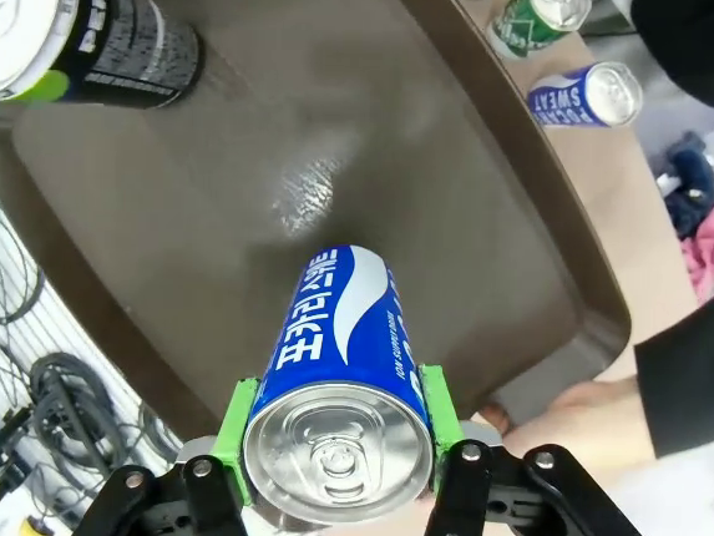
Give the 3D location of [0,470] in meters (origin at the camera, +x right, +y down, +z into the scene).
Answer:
(-0.732, 0.407, 0.649)

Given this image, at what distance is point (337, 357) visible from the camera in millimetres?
130

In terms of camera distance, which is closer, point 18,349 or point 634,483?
point 18,349

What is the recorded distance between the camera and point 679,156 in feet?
3.82

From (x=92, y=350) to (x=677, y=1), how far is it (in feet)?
3.10

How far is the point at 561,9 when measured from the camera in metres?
0.27

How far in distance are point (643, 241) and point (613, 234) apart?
1.72 inches

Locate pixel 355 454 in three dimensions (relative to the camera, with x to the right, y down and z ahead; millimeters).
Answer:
(0, 53, 122)

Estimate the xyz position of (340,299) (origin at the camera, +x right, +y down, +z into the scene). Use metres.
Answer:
(-0.006, 0.012, 0.168)

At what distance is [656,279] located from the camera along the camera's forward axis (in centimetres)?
45.3

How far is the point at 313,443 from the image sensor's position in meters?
0.12

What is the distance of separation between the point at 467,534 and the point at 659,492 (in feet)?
5.97

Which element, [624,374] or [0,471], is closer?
[624,374]

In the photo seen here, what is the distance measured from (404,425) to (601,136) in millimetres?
422

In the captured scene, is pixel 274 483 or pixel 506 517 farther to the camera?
pixel 274 483

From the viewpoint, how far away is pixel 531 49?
335 mm

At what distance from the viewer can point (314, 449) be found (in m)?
0.12

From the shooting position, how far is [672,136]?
1205mm

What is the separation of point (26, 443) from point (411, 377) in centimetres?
92.7

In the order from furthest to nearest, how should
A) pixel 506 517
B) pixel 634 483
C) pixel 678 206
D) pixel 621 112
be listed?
pixel 634 483
pixel 678 206
pixel 621 112
pixel 506 517

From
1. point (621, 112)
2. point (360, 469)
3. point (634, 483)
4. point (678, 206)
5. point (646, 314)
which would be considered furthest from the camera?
point (634, 483)

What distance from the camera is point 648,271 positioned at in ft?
1.48

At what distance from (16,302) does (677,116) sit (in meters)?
1.84
